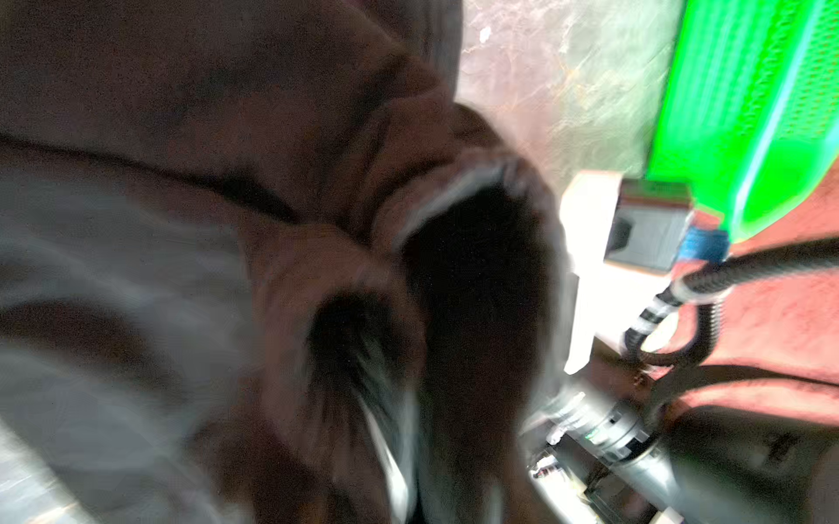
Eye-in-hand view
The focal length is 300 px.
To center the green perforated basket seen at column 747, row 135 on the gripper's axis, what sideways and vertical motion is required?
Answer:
Right by 286 mm and up by 64 mm.
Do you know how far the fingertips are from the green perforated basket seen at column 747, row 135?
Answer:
357 mm.
